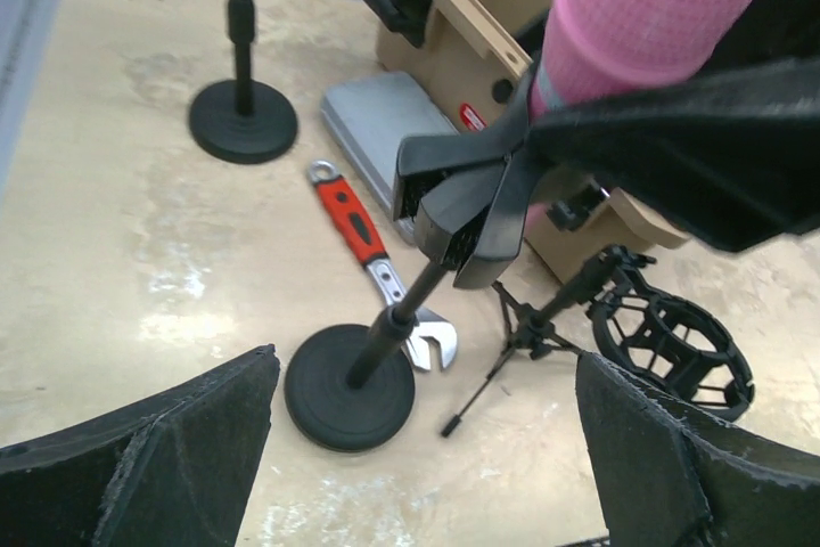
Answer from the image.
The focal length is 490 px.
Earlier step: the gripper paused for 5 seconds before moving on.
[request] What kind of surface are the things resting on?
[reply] They are resting on a shiny, beige surface with a mottled look.
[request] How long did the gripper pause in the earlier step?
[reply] 5 seconds
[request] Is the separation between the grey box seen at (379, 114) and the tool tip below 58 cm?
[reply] yes
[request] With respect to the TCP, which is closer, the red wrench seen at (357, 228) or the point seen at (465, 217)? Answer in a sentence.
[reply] The point seen at (465, 217) — that one's closer.
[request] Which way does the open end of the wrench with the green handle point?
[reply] The handle is red, not green; the open end points toward the bottom.
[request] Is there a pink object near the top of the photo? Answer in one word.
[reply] Yes
